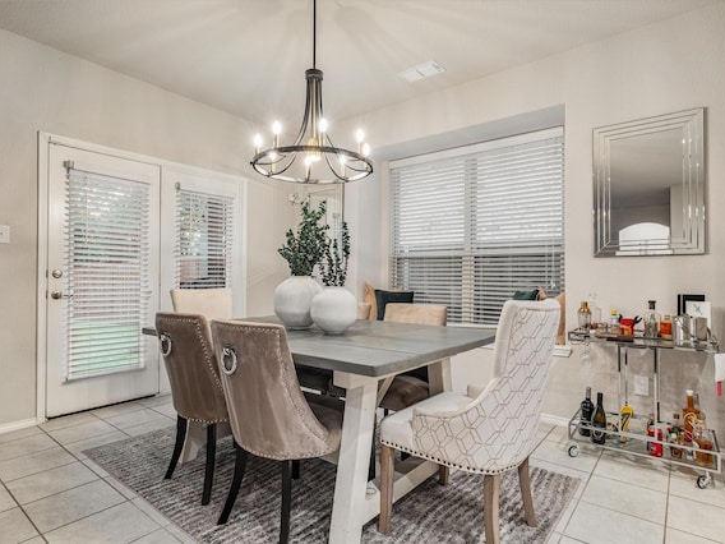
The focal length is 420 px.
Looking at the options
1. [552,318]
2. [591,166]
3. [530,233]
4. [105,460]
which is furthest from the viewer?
[530,233]

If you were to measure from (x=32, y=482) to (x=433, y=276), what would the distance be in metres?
3.42

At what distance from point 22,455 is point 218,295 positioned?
4.80 feet

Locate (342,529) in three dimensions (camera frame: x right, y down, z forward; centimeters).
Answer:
(-7, 98, 159)

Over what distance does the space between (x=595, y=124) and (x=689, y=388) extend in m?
1.86

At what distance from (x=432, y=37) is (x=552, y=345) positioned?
7.77 feet

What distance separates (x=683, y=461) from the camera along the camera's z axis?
88.7 inches

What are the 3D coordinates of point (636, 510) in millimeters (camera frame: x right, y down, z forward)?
(1275, 1108, 1941)

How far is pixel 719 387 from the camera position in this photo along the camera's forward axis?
213cm

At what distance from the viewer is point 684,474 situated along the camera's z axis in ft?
7.58

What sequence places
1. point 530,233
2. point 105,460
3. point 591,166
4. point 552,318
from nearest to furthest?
1. point 552,318
2. point 105,460
3. point 591,166
4. point 530,233

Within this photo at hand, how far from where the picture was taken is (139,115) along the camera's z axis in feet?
12.0

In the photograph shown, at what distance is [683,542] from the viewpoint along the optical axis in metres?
1.70

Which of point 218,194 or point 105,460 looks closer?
point 105,460

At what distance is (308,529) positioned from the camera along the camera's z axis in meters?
1.77

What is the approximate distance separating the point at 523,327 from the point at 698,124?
2.18 m

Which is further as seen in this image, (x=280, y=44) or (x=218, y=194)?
(x=218, y=194)

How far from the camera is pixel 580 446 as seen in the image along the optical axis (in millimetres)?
2674

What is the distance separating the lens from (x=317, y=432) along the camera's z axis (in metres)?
1.62

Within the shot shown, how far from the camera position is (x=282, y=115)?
4.38 m

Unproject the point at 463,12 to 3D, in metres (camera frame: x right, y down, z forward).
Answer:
(0.64, -1.64, 2.65)

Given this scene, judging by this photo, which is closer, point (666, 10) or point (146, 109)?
point (666, 10)

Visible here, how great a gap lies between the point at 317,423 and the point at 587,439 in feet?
6.50
